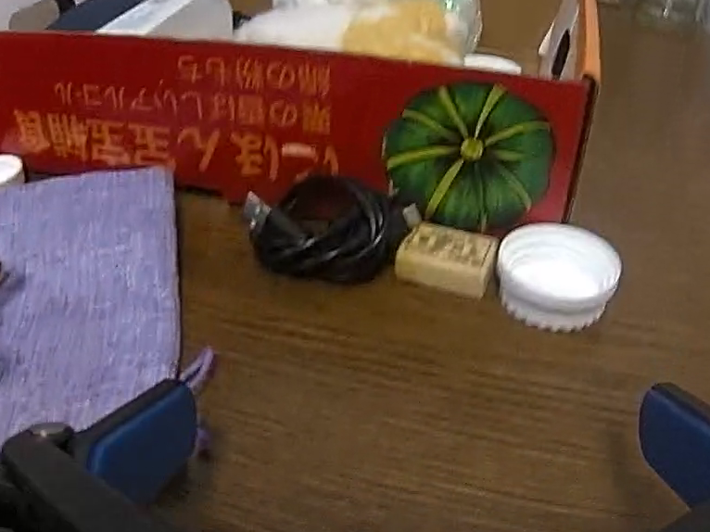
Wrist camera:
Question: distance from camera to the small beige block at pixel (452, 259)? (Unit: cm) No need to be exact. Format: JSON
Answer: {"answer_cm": 23}

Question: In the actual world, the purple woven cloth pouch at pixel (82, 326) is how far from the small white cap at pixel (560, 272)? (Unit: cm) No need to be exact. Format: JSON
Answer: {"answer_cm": 16}

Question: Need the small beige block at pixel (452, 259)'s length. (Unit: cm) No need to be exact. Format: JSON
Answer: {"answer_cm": 3}

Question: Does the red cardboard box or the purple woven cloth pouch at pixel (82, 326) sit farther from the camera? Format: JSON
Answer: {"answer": "red cardboard box"}

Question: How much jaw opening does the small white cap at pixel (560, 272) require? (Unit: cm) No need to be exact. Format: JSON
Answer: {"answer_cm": 4}

